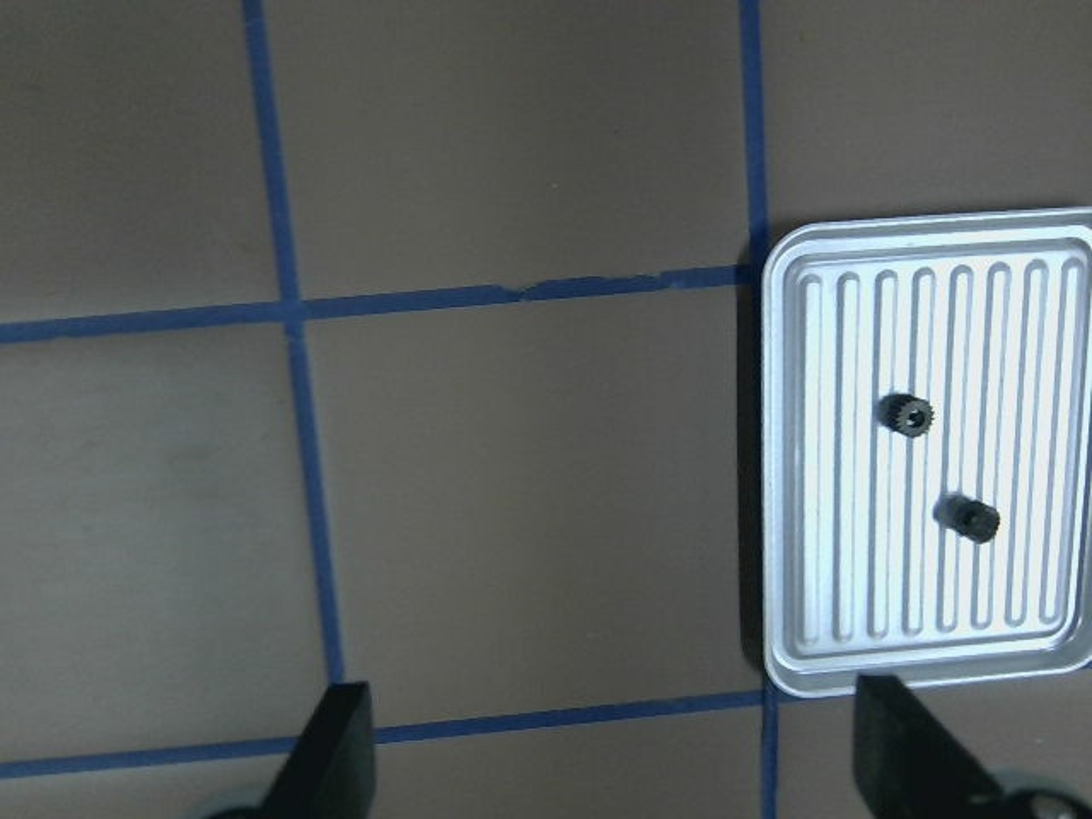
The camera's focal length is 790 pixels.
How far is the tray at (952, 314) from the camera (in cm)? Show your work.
True size ~ 26.2 cm
Edges: (927, 217), (927, 683)
Size in pixels = 683 - 217 = 466 px
Distance = focal length * true size / size in pixels = 790 * 26.2 / 466 = 44.4 cm
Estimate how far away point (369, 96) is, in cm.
38.6
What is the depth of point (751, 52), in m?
0.392
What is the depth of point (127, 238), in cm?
39.3
